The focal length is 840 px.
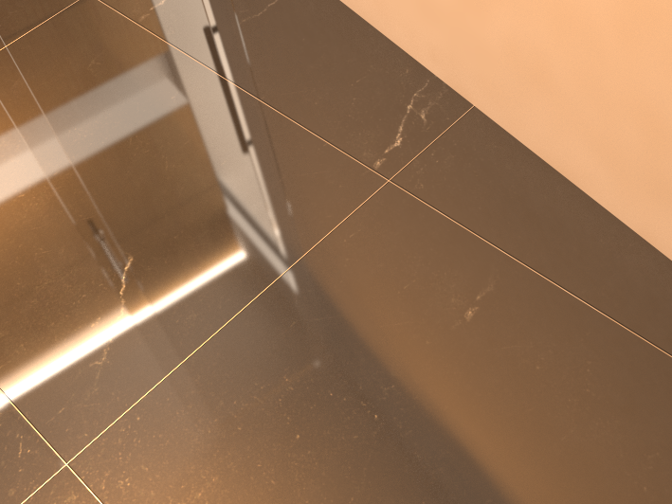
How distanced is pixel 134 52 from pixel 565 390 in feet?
5.39

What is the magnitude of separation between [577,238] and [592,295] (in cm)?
16

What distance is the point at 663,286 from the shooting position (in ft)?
5.98

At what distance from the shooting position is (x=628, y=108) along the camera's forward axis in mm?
1710

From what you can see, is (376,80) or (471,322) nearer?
(471,322)

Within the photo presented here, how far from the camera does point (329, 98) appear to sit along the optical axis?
2.33m

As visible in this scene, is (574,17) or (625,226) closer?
(574,17)

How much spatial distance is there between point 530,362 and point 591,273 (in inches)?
10.7

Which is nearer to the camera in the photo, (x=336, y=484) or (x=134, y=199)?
(x=336, y=484)

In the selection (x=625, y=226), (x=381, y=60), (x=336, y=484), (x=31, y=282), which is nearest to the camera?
(x=336, y=484)

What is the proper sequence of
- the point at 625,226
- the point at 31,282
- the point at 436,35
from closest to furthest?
1. the point at 625,226
2. the point at 31,282
3. the point at 436,35

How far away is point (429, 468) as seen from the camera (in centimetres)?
164

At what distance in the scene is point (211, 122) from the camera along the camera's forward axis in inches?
91.9

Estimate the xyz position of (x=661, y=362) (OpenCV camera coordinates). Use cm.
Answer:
(67, 23, 171)

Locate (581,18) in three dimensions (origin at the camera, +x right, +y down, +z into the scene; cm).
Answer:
(49, -47, 169)

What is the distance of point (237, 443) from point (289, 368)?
0.20 meters

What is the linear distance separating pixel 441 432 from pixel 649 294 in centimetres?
56

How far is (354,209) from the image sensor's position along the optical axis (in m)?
2.07

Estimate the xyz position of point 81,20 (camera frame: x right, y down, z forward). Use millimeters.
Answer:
(-805, -735, 2703)

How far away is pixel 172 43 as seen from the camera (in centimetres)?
257

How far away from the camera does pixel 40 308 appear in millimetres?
2019

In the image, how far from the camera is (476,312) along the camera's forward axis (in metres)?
1.85

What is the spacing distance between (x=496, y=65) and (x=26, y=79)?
1417mm
